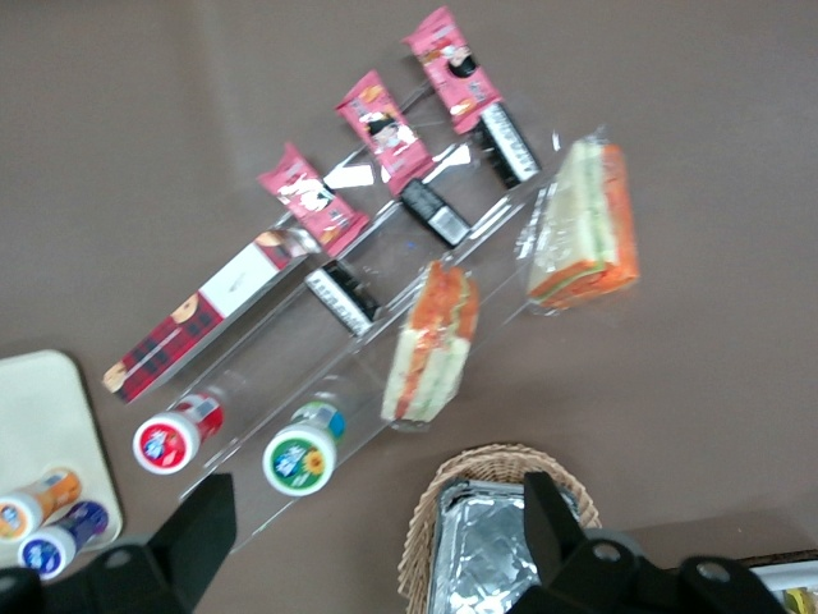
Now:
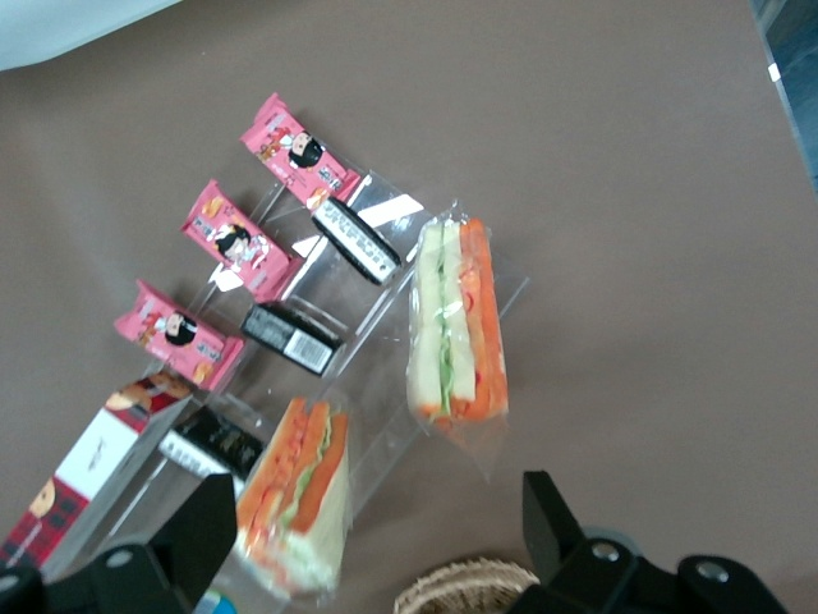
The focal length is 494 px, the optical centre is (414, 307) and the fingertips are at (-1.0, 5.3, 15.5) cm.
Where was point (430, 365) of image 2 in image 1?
[589, 235]
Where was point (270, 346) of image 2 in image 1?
[417, 214]
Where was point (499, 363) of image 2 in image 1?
[632, 249]
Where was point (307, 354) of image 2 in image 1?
[448, 228]
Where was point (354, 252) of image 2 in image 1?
[506, 152]
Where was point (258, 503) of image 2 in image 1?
[426, 317]
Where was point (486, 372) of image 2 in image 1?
[624, 252]
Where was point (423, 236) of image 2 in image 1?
[575, 148]
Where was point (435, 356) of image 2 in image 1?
[591, 230]
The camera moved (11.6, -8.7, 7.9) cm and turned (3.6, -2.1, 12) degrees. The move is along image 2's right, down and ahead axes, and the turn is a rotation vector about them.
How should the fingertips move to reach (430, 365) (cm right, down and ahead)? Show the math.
Match in image 1: (589, 235)
Lens distortion: small
Corrected for the turn = (589, 235) rotated by (-3.6, 2.1, -12) degrees = (592, 229)
Disparity in x = 592 − 430 = 162 px
Pixels from centre = 592 − 414 = 178 px
Depth = (focal length × move right − pixels from centre × move ahead) ÷ disparity = (494 × 11.6 − 178 × 7.9) ÷ 162 = (5730.4 − 1406.2) ÷ 162 = 4324.2 ÷ 162 = 26.7 cm
Right of the camera = (x − centre x) × depth ÷ focal length = (430 − 414) × 26.7 ÷ 494 = 0.9 cm
Down from the camera = (y − centre y) × depth ÷ focal length = (365 − 307) × 26.7 ÷ 494 = 3.1 cm
From the fingertips = (right, down, depth) − fingertips = (0.9, 3.1, 26.7) − (-1.0, 5.3, 15.5) = (1.9, -2.2, 11.2) cm
Would the fingertips close on that exact spot? no
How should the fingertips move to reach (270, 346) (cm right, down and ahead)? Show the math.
Match in image 1: (417, 214)
Lens distortion: small
Corrected for the turn = (417, 214) rotated by (-3.6, 2.1, -12) degrees = (419, 245)
Disparity in x = 419 − 270 = 149 px
Pixels from centre = 419 − 414 = 5 px
Depth = (focal length × move right − pixels from centre × move ahead) ÷ disparity = (494 × 11.6 − 5 × 7.9) ÷ 149 = (5730.4 − 39.5) ÷ 149 = 5690.9 ÷ 149 = 38.2 cm
Right of the camera = (x − centre x) × depth ÷ focal length = (270 − 414) × 38.2 ÷ 494 = -11.1 cm
Down from the camera = (y − centre y) × depth ÷ focal length = (346 − 307) × 38.2 ÷ 494 = 3.0 cm
From the fingertips = (right, down, depth) − fingertips = (-11.1, 3.0, 38.2) − (-1.0, 5.3, 15.5) = (-10.1, -2.3, 22.7) cm
Would the fingertips close on that exact spot? no
